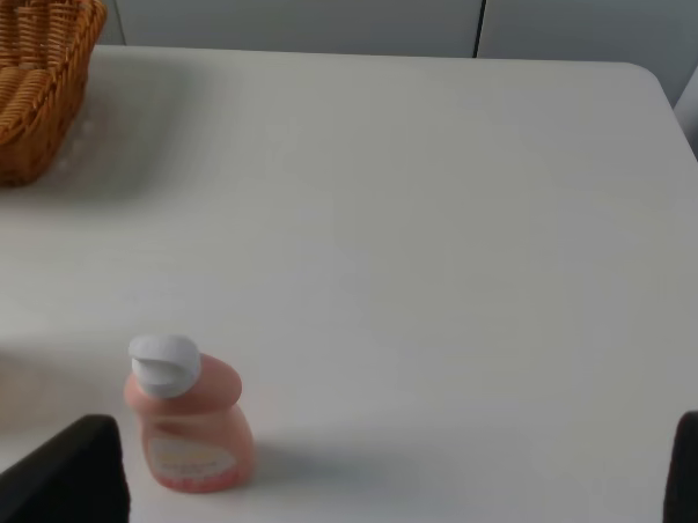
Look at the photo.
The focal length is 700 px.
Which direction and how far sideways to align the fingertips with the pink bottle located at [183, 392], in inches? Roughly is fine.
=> Looks like 3 inches to the left.
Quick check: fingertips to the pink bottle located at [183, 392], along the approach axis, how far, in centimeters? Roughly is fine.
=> Approx. 17 centimeters.
